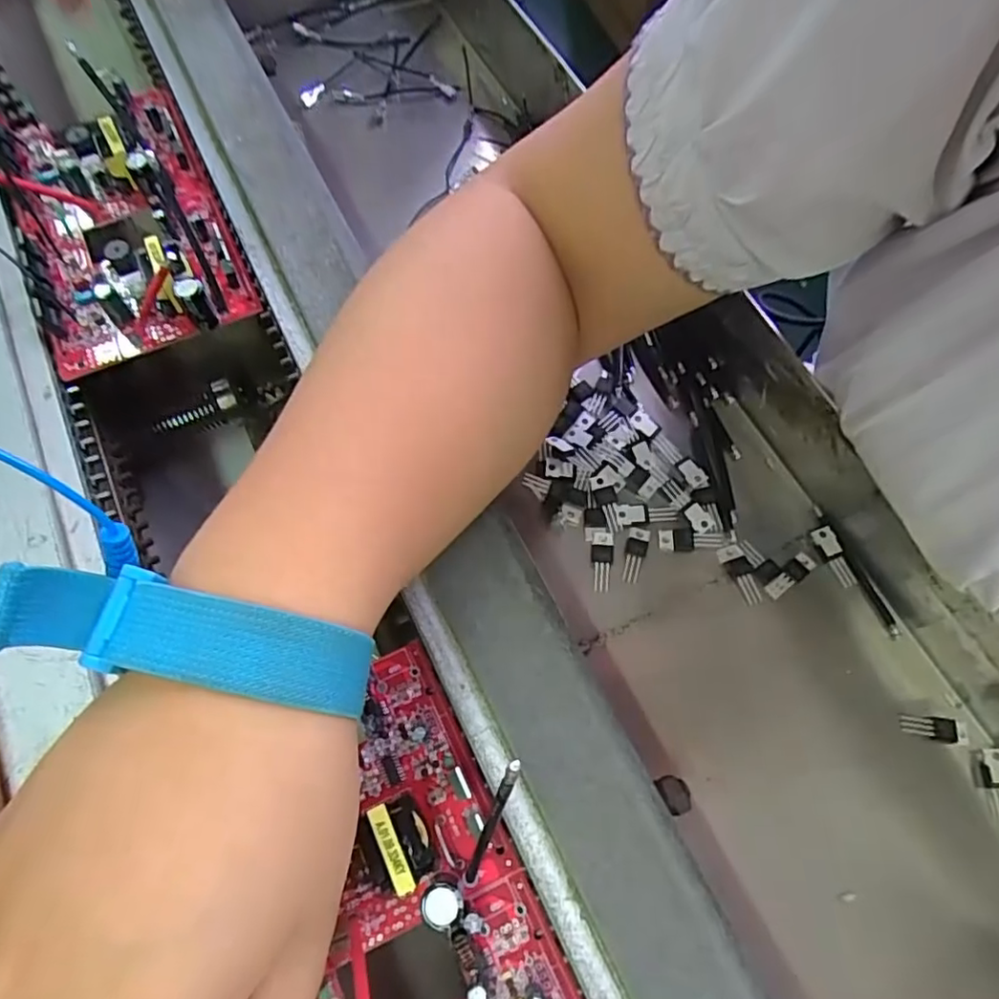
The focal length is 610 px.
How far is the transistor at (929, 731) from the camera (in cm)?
25.6
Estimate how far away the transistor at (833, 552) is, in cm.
28.0
